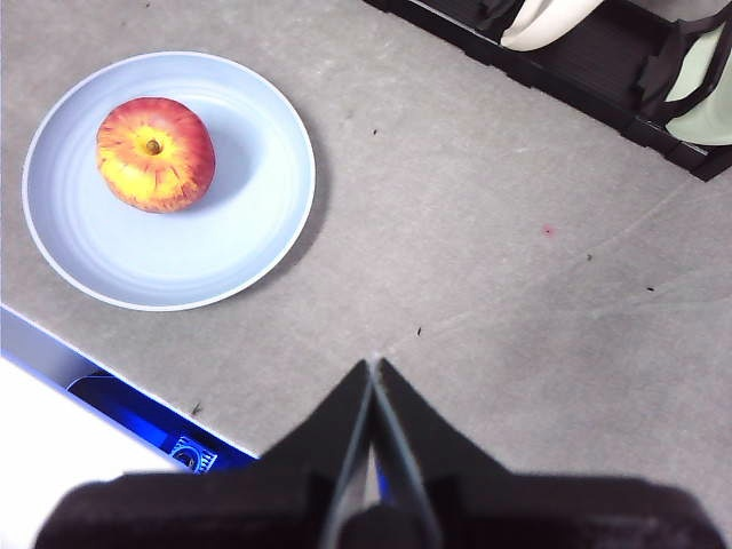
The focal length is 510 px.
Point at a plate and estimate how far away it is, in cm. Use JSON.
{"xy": [219, 246], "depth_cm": 36.9}
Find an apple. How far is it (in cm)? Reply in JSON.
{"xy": [156, 153], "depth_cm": 31.0}
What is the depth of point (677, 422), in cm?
38.0
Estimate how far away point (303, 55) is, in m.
0.432
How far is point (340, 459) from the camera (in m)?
0.082
